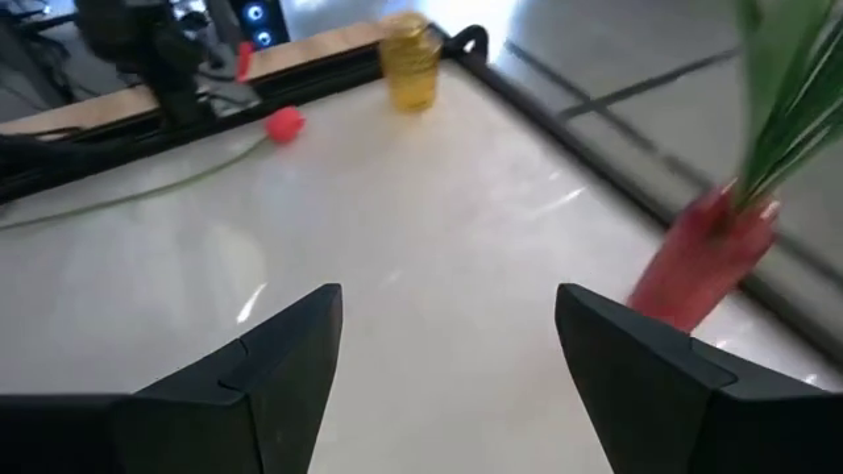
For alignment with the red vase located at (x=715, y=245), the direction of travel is right.
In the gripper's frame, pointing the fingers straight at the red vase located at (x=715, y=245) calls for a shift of 154 mm to the right and 34 mm down.
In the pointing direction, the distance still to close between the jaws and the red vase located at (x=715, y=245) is 123 mm.
